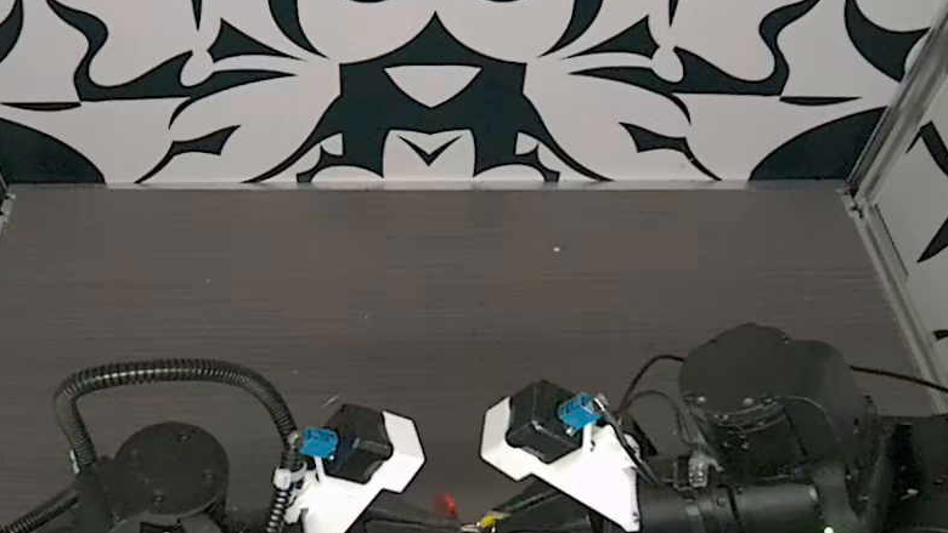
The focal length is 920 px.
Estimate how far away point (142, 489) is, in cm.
44.3
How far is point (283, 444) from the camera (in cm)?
47.7
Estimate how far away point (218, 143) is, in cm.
122.2
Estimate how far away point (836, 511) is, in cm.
41.6
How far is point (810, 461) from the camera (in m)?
0.419
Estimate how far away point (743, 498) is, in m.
0.457
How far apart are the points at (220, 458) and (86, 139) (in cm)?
85.6
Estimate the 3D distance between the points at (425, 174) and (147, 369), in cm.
91.0
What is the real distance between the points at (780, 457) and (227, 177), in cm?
95.7
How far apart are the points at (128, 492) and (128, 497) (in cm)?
0.3
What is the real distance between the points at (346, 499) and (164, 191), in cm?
85.4
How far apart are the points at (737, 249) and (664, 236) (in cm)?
9.3
